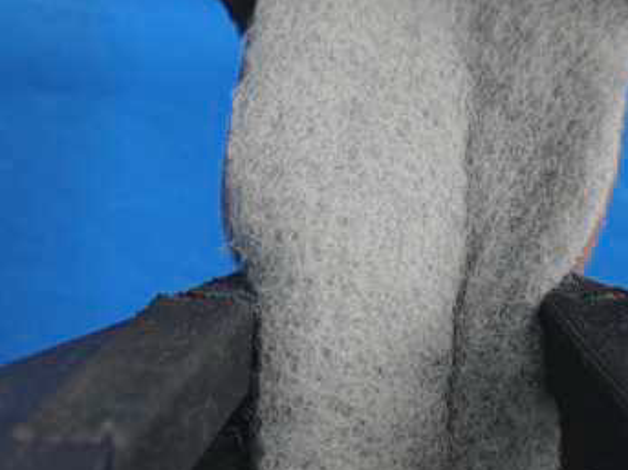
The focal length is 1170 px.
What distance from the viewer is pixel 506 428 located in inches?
5.20

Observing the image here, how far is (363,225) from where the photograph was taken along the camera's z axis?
0.131 meters

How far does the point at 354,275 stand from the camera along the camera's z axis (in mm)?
130

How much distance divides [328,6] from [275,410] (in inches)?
1.84

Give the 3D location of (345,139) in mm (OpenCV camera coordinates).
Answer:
(4, -11, 132)

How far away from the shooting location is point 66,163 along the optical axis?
28.3 cm

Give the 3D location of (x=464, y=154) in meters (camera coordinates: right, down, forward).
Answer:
(0.018, -0.009, 0.136)

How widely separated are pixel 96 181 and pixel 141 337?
16.7 centimetres

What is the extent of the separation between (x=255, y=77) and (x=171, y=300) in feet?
0.091

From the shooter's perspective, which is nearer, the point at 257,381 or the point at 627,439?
the point at 627,439

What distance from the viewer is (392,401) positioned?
0.130 meters

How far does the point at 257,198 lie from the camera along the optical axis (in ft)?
0.432

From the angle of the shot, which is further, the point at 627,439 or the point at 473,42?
the point at 473,42

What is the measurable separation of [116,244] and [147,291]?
1.4 centimetres

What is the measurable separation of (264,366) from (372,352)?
1.2 centimetres

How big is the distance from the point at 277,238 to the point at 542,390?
0.115 ft

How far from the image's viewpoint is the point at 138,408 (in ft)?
0.332

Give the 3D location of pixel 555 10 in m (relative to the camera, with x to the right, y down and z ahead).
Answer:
(0.029, -0.027, 0.137)

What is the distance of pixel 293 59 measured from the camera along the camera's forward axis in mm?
134

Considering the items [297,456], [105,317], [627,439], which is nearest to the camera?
[627,439]

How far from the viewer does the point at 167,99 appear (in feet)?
0.943

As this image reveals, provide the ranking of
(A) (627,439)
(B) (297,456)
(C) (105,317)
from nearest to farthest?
(A) (627,439)
(B) (297,456)
(C) (105,317)

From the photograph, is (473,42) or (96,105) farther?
(96,105)
